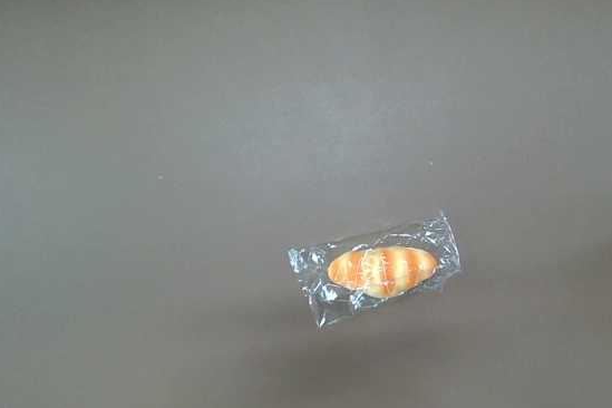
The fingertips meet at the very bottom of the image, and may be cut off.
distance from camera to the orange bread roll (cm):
50
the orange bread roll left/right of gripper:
right
